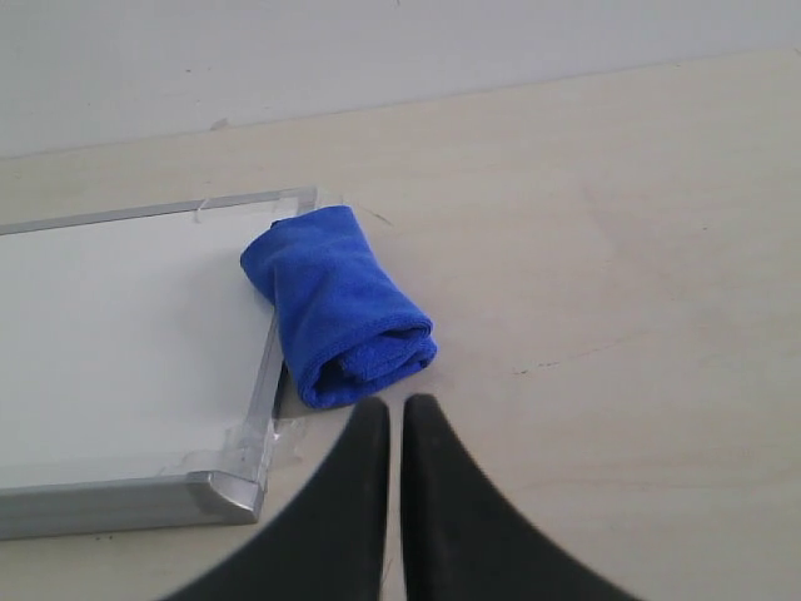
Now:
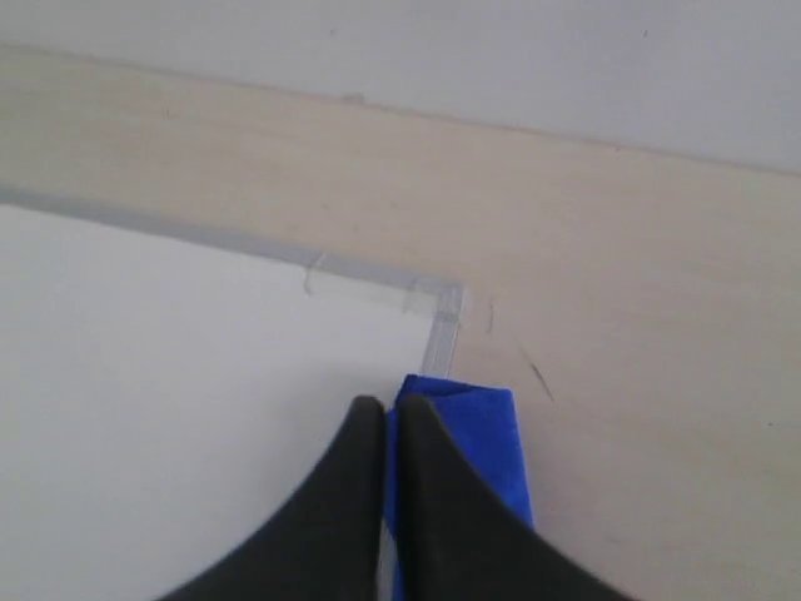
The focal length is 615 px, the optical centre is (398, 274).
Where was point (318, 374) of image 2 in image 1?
[209, 257]
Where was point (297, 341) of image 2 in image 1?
[190, 246]
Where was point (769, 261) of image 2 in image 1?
[538, 125]
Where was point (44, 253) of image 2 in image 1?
out of view
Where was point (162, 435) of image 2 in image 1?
[84, 318]
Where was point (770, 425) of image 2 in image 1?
[551, 195]
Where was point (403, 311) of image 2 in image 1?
[273, 211]
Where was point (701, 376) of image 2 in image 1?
[499, 186]
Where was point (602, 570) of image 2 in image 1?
[441, 292]
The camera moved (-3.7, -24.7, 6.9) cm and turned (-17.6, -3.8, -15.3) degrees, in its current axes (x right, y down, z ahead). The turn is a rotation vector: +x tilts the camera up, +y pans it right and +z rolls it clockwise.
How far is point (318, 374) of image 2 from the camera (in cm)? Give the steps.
Match in image 1: (209, 257)
Lens distortion: small
Corrected for the turn = (209, 257) rotated by (17.6, 3.8, 15.3) degrees = (279, 16)
Disparity in y = 16 − 374 = -358 px
Pixels from centre = 16 − 274 = -258 px
Depth = (focal length × move down − pixels from centre × move ahead) / disparity = (615 × (-24.7) − (-258) × 6.9) / (-358) = (-15190.5 − (-1780.2)) / (-358) = -13410.3 / (-358) = 37.5 cm
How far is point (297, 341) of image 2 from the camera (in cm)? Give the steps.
Match in image 1: (190, 246)
Lens distortion: small
Corrected for the turn = (190, 246) rotated by (17.6, 3.8, 15.3) degrees = (262, -1)
Disparity in y = -1 − 341 = -342 px
Pixels from centre = -1 − 274 = -275 px
Depth = (focal length × move down − pixels from centre × move ahead) / disparity = (615 × (-24.7) − (-275) × 6.9) / (-342) = (-15190.5 − (-1897.5)) / (-342) = -13293 / (-342) = 38.9 cm
